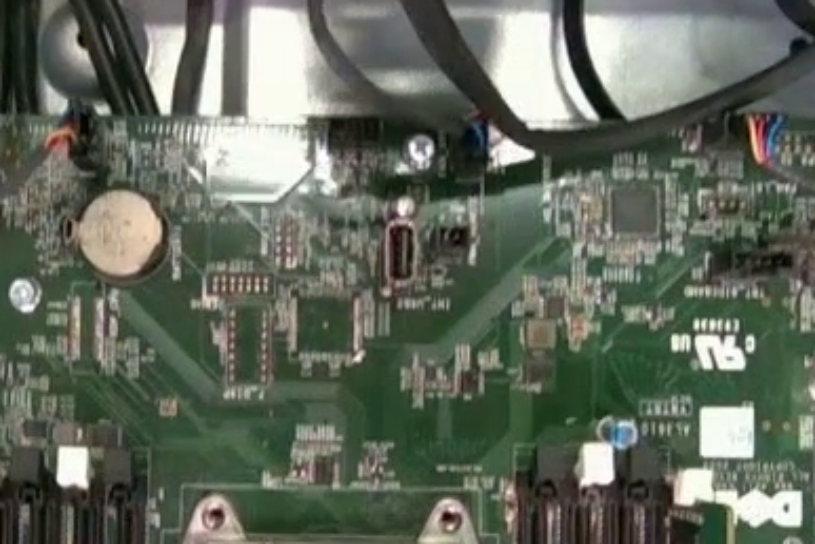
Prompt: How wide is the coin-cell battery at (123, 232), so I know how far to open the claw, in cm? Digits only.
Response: 2.2

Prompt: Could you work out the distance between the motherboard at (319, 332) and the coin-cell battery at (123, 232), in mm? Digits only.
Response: 52

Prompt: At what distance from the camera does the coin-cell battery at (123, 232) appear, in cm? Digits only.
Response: 19.7

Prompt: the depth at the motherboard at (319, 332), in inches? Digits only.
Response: 8.0

